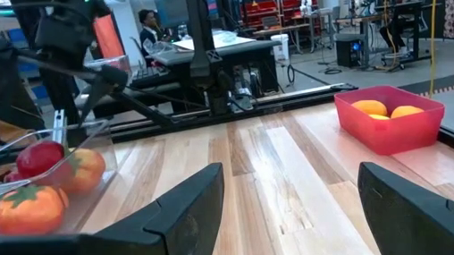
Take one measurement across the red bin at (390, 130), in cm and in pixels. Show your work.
Physical span ≈ 18.7 cm
Opposite edges: (339, 120), (441, 120)
Span in the image = 441 - 339 = 102 px
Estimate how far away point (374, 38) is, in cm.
492.5
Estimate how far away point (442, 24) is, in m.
5.378
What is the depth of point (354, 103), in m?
0.595
